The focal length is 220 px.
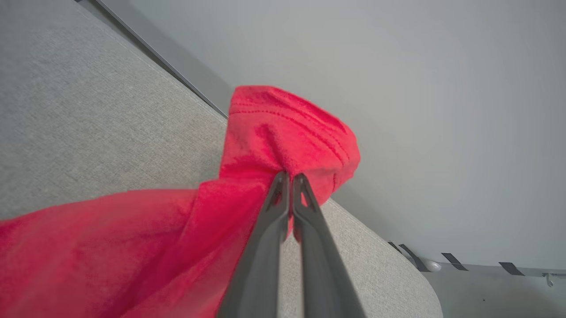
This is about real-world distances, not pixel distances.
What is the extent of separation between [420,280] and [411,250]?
0.741ft

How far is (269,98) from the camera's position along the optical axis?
137 millimetres

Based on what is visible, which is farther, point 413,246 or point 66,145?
point 413,246

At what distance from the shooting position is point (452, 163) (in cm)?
29.7

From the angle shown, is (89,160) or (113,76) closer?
(89,160)

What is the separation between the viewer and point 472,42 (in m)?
0.20

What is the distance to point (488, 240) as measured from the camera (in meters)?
0.36

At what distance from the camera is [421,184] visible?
35.6 centimetres

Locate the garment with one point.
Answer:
(283,132)

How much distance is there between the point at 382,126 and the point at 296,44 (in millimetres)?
171

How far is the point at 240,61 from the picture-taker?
1.241 ft

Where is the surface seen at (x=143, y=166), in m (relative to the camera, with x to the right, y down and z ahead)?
(-0.121, 0.008, 0.187)

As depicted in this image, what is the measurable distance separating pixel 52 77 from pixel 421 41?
1.149 feet

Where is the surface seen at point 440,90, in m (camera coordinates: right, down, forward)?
(0.181, -0.077, 0.242)

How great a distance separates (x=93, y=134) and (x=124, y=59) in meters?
0.09

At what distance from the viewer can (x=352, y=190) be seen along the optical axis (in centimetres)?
47.6

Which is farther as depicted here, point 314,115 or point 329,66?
point 329,66

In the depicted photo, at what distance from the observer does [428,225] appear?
1.366ft
